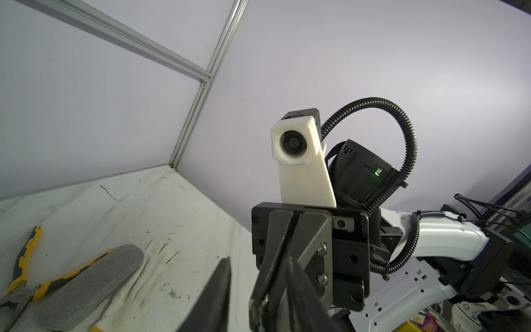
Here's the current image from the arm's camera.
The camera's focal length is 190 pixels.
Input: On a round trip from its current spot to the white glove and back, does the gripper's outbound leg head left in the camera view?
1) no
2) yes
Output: 2) yes
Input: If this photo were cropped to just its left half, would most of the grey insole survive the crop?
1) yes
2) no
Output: 1) yes
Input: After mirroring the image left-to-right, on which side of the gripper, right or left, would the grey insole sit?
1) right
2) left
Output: 1) right
